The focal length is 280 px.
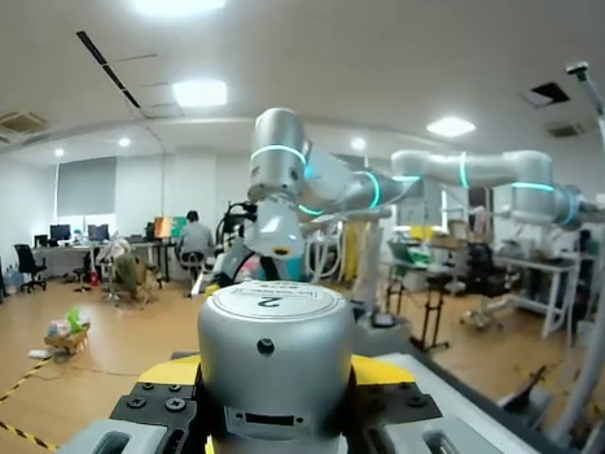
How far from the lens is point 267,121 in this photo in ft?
1.592

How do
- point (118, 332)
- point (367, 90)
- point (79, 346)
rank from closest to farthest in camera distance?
1. point (79, 346)
2. point (118, 332)
3. point (367, 90)

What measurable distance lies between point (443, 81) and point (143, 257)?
17.374 ft

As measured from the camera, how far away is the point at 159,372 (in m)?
0.077

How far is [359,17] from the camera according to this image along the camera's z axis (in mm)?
1602

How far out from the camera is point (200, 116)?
349.2 cm

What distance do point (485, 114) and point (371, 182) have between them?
3641 mm

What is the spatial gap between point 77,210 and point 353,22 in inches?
217.89

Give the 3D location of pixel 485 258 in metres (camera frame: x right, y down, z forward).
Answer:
(2.223, 0.350, 2.781)

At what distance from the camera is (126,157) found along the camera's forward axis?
14.499 feet

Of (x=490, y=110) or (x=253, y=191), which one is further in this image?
(x=490, y=110)

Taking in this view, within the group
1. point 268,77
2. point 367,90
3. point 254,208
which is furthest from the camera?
point 367,90

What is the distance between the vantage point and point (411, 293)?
3.740 meters

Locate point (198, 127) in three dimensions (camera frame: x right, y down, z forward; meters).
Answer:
(-1.520, -1.504, 3.712)

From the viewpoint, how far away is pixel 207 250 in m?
3.662

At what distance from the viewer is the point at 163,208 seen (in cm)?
461.3

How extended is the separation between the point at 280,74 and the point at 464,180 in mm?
2514

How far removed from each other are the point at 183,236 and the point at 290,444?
4039 mm

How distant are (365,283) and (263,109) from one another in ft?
8.734

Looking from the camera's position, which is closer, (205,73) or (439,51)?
(439,51)

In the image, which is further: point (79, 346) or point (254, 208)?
point (79, 346)

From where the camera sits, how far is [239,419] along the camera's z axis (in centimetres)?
6.6

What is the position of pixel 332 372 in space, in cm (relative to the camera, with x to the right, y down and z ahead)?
(0.9, 4.2, 7.1)
